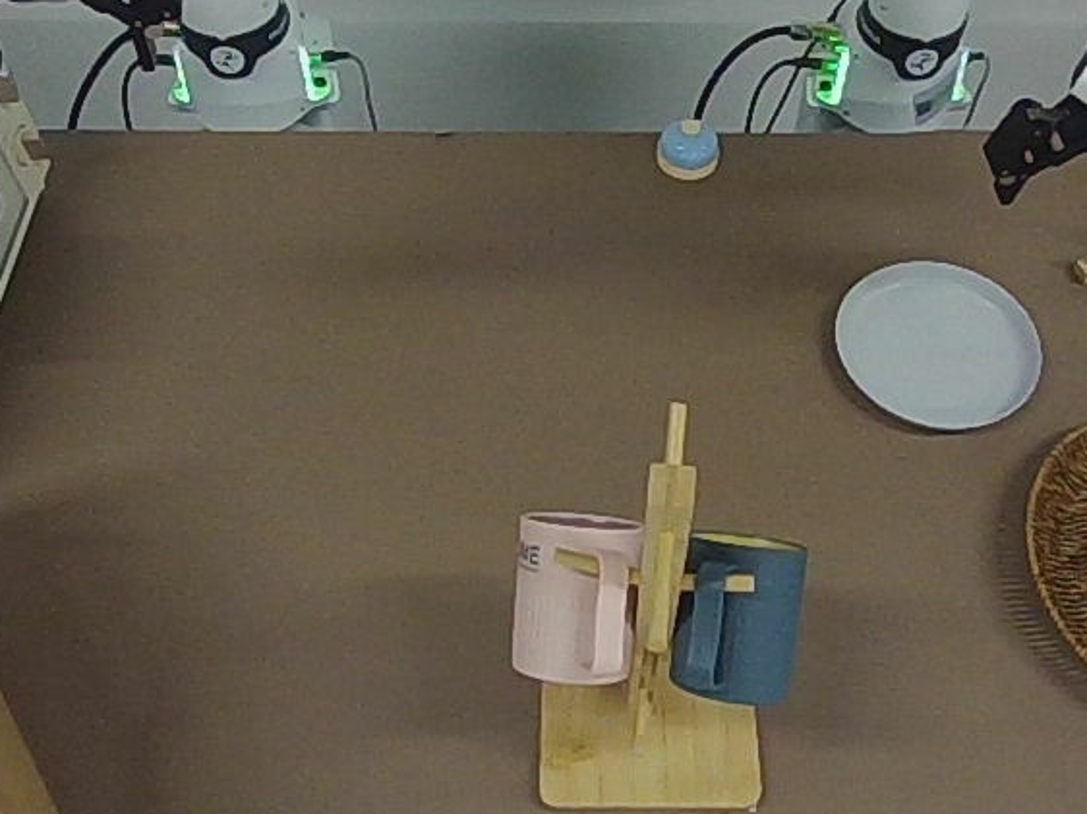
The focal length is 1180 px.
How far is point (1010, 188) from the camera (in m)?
0.902
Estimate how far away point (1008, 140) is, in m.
0.850
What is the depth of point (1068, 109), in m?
0.831
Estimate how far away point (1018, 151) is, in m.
0.847
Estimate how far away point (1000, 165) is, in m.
0.863
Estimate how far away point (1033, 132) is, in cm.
82.8
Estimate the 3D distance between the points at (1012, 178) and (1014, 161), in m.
0.034
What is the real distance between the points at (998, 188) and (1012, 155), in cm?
5.9
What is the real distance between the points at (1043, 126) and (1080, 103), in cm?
2.9
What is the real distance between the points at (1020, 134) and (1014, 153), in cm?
1.8
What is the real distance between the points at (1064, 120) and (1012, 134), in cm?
3.6
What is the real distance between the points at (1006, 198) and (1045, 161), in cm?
5.1
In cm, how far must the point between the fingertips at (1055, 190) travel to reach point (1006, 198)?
5.2
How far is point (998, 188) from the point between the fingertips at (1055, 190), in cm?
5.8
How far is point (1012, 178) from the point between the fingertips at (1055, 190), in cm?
6.4
